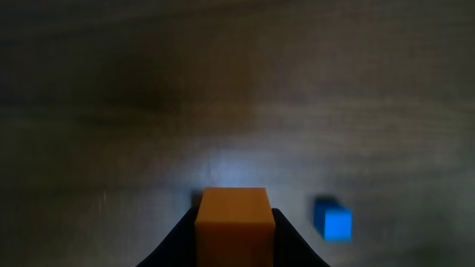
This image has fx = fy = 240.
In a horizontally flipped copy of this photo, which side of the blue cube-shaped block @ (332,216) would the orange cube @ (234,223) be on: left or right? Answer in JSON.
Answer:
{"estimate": "right"}
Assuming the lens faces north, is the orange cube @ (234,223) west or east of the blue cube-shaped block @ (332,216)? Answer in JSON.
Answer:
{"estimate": "west"}
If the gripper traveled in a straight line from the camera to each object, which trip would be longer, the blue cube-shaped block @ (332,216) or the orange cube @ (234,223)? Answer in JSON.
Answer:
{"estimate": "the blue cube-shaped block"}
